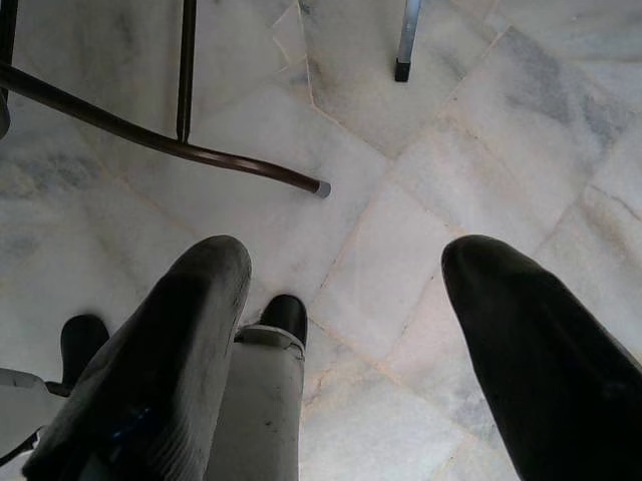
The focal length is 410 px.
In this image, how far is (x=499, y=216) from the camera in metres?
0.66

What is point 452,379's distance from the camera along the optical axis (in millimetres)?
628

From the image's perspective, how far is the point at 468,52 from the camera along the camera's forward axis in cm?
69.8

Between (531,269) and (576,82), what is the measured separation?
782 mm

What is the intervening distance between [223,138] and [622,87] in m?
0.69

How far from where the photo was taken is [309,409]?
62.2cm

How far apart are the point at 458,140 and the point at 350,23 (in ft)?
0.91

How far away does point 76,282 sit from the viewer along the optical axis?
642mm

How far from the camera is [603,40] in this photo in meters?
0.71

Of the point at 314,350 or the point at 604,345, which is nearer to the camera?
the point at 604,345

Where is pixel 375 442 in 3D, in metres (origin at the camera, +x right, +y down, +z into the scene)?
(0.082, 0.316, 0.619)

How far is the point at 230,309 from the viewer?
0.09 metres

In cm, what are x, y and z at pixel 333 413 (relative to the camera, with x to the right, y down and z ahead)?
(1.7, 27.3, 62.2)

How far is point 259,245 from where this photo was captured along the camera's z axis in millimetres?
651

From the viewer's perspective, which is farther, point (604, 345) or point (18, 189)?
point (18, 189)

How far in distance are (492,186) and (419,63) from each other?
9.59 inches
